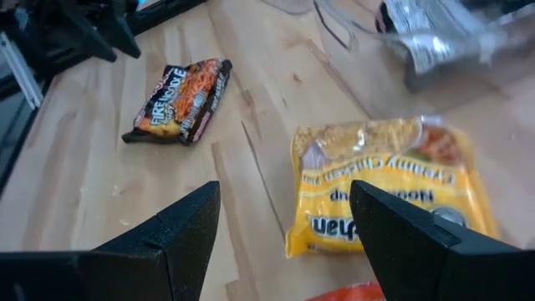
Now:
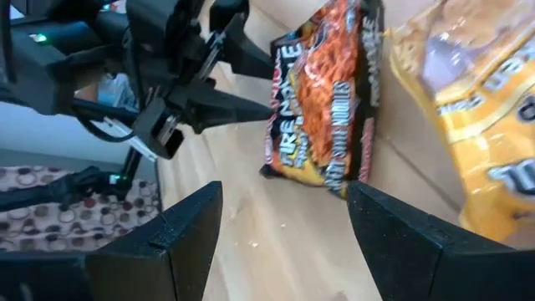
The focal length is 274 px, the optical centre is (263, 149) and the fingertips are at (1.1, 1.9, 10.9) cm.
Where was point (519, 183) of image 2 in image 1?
[316, 225]
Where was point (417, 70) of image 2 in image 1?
[301, 154]
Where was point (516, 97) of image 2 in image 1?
[332, 188]
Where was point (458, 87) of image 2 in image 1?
[314, 171]
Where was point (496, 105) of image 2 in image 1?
[323, 188]
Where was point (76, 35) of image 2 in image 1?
out of view
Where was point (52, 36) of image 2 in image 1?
out of view
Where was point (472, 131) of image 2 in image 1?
[310, 195]
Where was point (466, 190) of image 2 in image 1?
[295, 220]
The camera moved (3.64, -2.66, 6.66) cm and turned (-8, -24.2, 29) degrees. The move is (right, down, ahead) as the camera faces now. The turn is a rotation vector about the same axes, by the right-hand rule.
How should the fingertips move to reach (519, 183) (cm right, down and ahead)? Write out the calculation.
Match in image 1: (316, 225)
Lens distortion: small
With the camera's turn undone = (316, 225) rotated by (8, 24.2, -29) degrees = (477, 124)
Shift in y = 124 - 183 = -59 px
Pixels from centre = 124 - 149 = -25 px
Depth = (focal length * move down - pixels from centre * move ahead) / shift = (274 * (-2.66) - (-25) * 6.66) / (-59) = (-728.84 - (-166.5)) / (-59) = -562.34 / (-59) = 9.5 cm
Right of the camera = (x - centre x) * depth / focal length = (519 - 263) * 9.5 / 274 = 8.9 cm
Down from the camera = (y - centre y) * depth / focal length = (183 - 149) * 9.5 / 274 = 1.2 cm
Offset = (right, down, depth) - fingertips = (8.9, 1.2, 9.5) - (1.1, 1.9, 10.9) = (7.8, -0.7, -1.4) cm
Between the fingers? no
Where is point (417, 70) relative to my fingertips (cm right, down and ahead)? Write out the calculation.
Match in image 1: (301, 154)
Lens distortion: small, but the parallax is too slight for a reliable depth
Depth ~ 13.0 cm
Right of the camera = (x - centre x) * depth / focal length = (417 - 263) * 13.0 / 274 = 7.3 cm
Down from the camera = (y - centre y) * depth / focal length = (70 - 149) * 13.0 / 274 = -3.7 cm
Offset = (right, down, depth) - fingertips = (7.3, -3.7, 13.0) - (1.1, 1.9, 10.9) = (6.2, -5.6, 2.1) cm
Between the fingers? no
